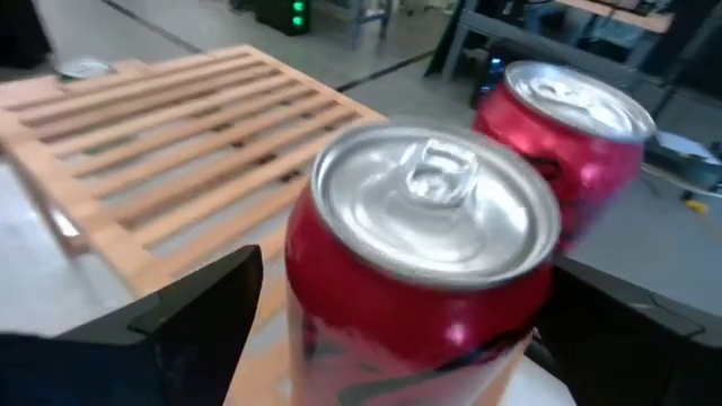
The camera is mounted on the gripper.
Question: the depth at the point at (473,90)? Answer in a sentence.
Answer: I'd estimate 2.9m.

Question: Can you tell me whether the point at (642,29) or the point at (540,308) is closer to the camera? Answer in a sentence.
Answer: It's the point at (540,308).

Question: What is the depth value of the point at (615,237)? Tell me briefly.
Answer: About 1.9m from the camera.

Question: Estimate how far from the lens the point at (662,156) is. Tell me briefly.
Answer: Approximately 2.5m.

Question: Can you tell how far the point at (368,68) is from the camera? Tell me briefly.
Answer: Estimated at 2.9m.

